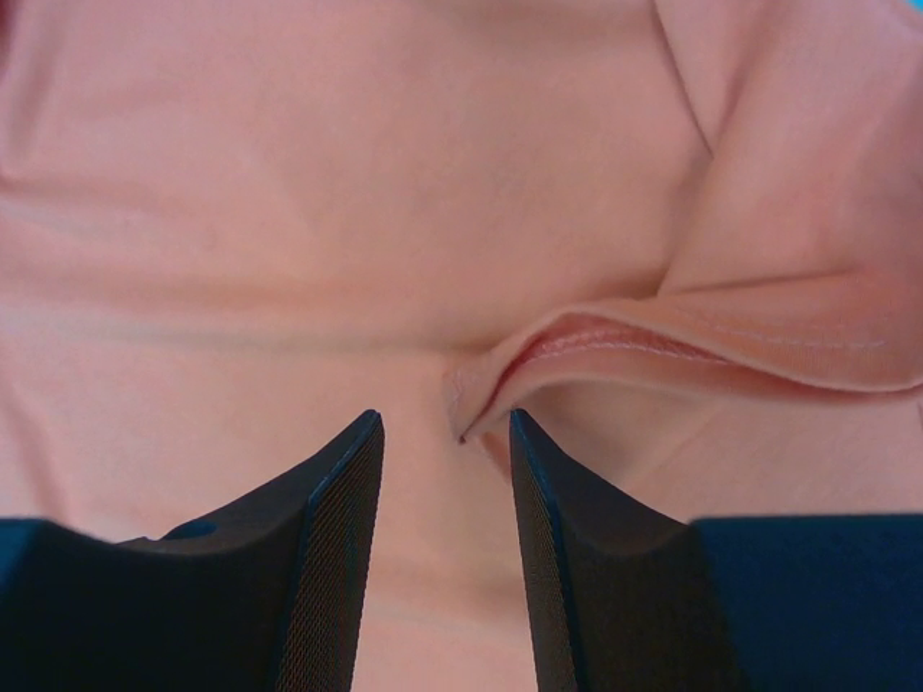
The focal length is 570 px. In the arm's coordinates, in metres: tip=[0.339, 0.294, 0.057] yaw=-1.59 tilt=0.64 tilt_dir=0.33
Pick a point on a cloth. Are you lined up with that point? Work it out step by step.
Cloth: pixel (361, 216)
Where the gripper would land if it went straight down: (468, 391)
Offset right in the image: about -0.035 m
Offset up in the image: about 0.051 m
Image right, in the arm's axes = (cos(yaw), sin(yaw)) = (cos(-1.59), sin(-1.59)) = (-0.019, -1.000)
Image up, in the arm's axes = (-sin(yaw), cos(yaw)) = (1.000, -0.019)
Move = offset right * image right + offset up * image up = -0.035 * (-0.019, -1.000) + 0.051 * (1.000, -0.019) = (0.052, 0.034) m
Goal = tip + move = (0.339, 0.294) + (0.052, 0.034) = (0.391, 0.328) m
Distance to move = sqrt(0.052^2 + 0.034^2) = 0.062 m
Lined up (within 0.02 m)? 0.062 >= 0.02, so no
